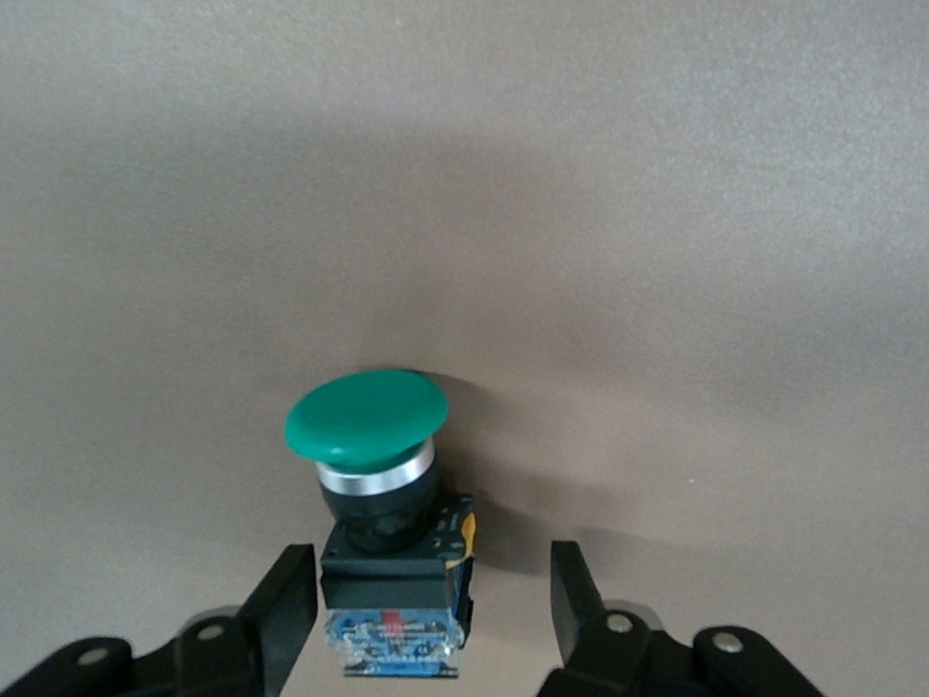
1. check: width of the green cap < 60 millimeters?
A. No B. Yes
B.
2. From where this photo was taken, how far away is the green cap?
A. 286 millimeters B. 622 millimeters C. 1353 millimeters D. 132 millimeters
D.
